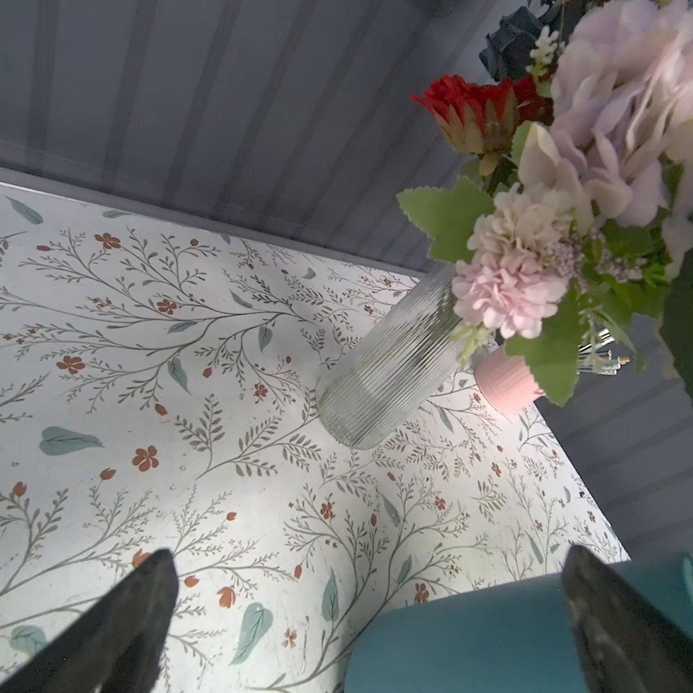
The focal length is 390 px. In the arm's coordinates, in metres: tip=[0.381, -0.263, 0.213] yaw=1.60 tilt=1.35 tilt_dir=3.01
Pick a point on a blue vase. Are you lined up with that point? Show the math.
Blue vase: at (488, 639)
Where the gripper would land if lowered vertically: (156, 692)
Offset right in the image ≈ 0.123 m
Offset up in the image ≈ 0.013 m
Image right, in the arm's axes = (cos(yaw), sin(yaw)) = (cos(1.60), sin(1.60)) = (-0.029, 1.000)
Image up, in the arm's axes = (-sin(yaw), cos(yaw)) = (-1.000, -0.029)
Move = offset right × image right + offset up × image up = 0.123 × (-0.029, 1.000) + 0.013 × (-1.000, -0.029) = (-0.017, 0.123) m
New position = tip + move = (0.381, -0.263) + (-0.017, 0.123) = (0.364, -0.140) m
Length of the move = √((-0.017)² + 0.123²) = 0.124 m
Lined up (within 0.02 m)? 0.124 ≥ 0.02, so no
